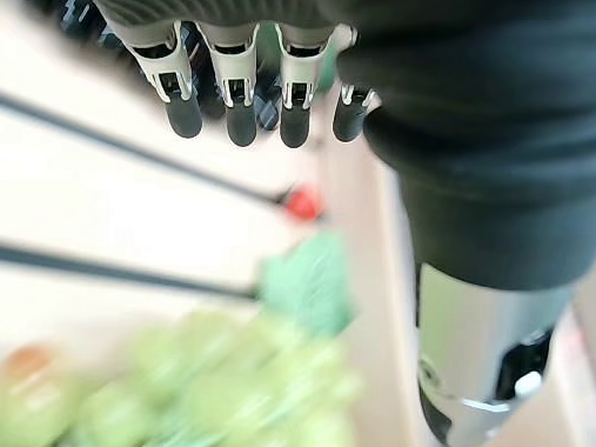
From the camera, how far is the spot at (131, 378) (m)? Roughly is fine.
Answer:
0.17
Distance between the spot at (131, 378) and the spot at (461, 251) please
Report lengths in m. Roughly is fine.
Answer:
0.16
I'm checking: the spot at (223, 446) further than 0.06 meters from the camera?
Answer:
yes
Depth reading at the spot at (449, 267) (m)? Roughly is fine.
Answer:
0.07
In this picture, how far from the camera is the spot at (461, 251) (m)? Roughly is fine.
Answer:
0.07
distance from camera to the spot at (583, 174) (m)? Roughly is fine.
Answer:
0.05
